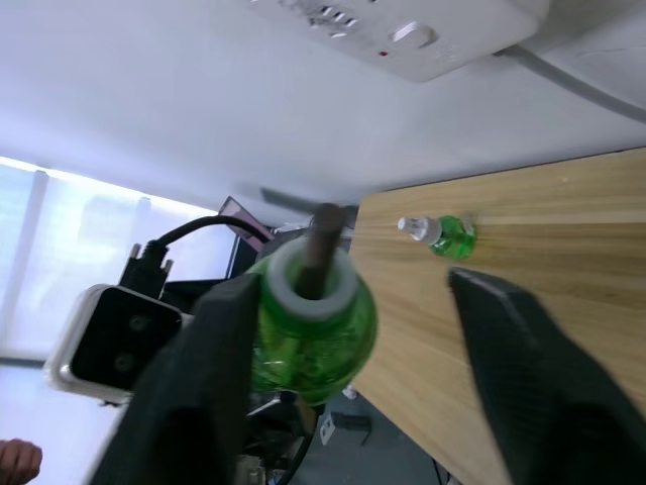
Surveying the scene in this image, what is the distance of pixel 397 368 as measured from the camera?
18.84 inches

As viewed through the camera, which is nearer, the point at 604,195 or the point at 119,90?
the point at 604,195

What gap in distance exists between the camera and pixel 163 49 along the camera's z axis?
0.346m

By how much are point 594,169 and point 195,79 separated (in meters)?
0.369

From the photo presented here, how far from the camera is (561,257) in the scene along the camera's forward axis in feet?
1.014

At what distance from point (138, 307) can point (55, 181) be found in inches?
48.42

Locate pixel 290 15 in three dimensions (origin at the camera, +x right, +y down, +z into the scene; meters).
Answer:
(-0.016, -0.115, 0.198)

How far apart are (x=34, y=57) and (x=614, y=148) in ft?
1.921

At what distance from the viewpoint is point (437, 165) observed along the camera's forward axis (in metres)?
0.479

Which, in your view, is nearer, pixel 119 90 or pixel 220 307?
pixel 220 307

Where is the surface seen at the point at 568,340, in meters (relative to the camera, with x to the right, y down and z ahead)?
(0.044, 0.017, 0.069)

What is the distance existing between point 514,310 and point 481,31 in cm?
15.4

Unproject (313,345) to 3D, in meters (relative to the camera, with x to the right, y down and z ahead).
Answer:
(-0.002, 0.026, 0.100)

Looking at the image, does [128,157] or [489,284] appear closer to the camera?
[489,284]

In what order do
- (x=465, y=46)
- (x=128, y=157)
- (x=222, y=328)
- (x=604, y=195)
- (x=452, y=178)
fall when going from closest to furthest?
1. (x=222, y=328)
2. (x=465, y=46)
3. (x=604, y=195)
4. (x=452, y=178)
5. (x=128, y=157)

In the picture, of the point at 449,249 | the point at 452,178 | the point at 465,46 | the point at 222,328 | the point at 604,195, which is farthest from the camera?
the point at 452,178

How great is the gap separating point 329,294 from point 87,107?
625 mm

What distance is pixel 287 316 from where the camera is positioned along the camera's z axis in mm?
96

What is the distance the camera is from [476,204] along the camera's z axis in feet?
1.374

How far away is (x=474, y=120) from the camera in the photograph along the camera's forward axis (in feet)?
1.093

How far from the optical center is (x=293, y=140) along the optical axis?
53.5 centimetres

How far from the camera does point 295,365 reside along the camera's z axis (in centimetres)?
10.4

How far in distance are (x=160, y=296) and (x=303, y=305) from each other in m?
0.146
